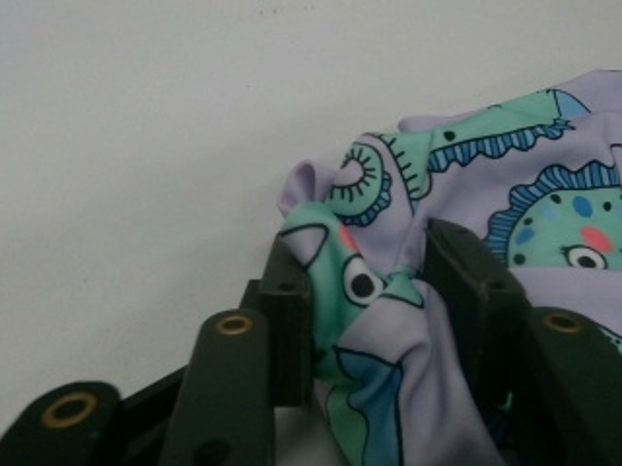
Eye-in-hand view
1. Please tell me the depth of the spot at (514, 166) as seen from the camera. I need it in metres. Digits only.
0.118
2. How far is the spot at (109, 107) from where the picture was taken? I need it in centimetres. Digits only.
14.4
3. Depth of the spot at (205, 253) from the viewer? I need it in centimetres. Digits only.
11.7
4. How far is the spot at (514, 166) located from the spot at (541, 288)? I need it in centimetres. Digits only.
3.9
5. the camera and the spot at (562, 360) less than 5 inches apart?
yes
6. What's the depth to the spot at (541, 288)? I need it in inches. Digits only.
3.8
